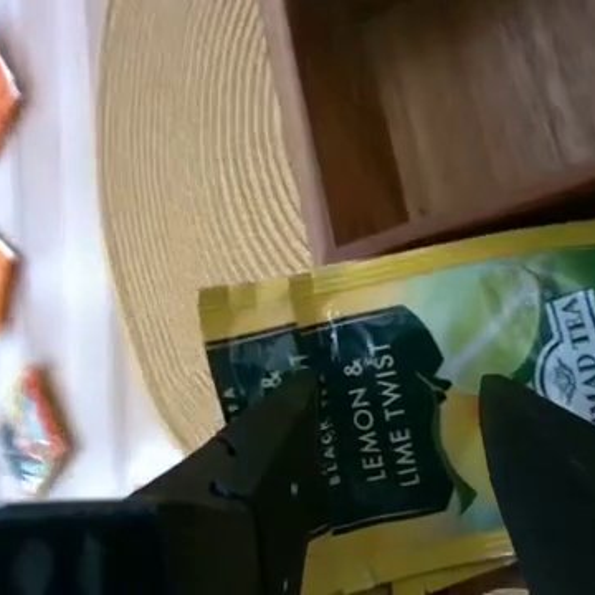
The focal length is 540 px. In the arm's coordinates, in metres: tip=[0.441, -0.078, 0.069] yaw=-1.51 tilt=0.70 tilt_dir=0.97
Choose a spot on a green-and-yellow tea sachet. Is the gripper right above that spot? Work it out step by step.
Green-and-yellow tea sachet: pixel (493, 321)
Spot straight below the gripper: (407, 395)
Offset right in the picture ≈ 0.015 m
Offset up in the picture ≈ 0.015 m
Picture right, in the arm's axes = (cos(yaw), sin(yaw)) = (cos(-1.51), sin(-1.51)) = (0.061, -0.998)
Picture up, in the arm's axes = (-sin(yaw), cos(yaw)) = (0.998, 0.061)
Move = offset right × picture right + offset up × picture up = 0.015 × (0.061, -0.998) + 0.015 × (0.998, 0.061) = (0.016, -0.014) m
New position = tip + move = (0.441, -0.078) + (0.016, -0.014) = (0.457, -0.092) m
Length of the move = √(0.016² + (-0.014)²) = 0.021 m
Lined up (within 0.02 m)? 0.021 ≥ 0.02, so no
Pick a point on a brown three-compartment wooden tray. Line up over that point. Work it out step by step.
Brown three-compartment wooden tray: pixel (488, 99)
Spot straight below the gripper: (407, 395)
Offset right in the picture ≈ 0.002 m
Offset up in the picture ≈ 0.079 m
Picture right, in the arm's axes = (cos(yaw), sin(yaw)) = (cos(-1.51), sin(-1.51)) = (0.061, -0.998)
Picture up, in the arm's axes = (-sin(yaw), cos(yaw)) = (0.998, 0.061)
Move = offset right × picture right + offset up × picture up = 0.002 × (0.061, -0.998) + 0.079 × (0.998, 0.061) = (0.079, 0.003) m
New position = tip + move = (0.441, -0.078) + (0.079, 0.003) = (0.520, -0.075) m
Length of the move = √(0.079² + 0.003²) = 0.079 m
Lined up before the move (within 0.02 m)? 0.079 ≥ 0.02, so no
